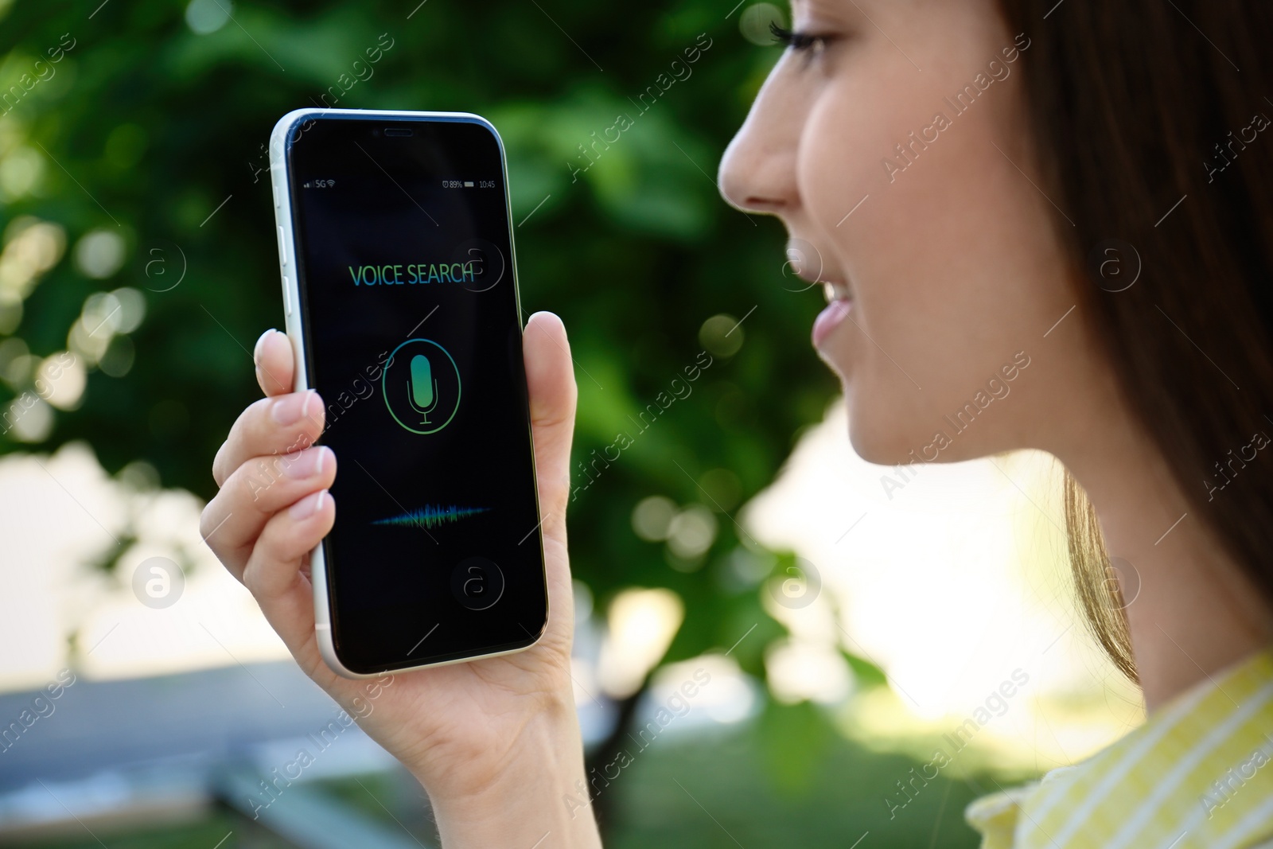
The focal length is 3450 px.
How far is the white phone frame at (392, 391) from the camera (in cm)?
90.2
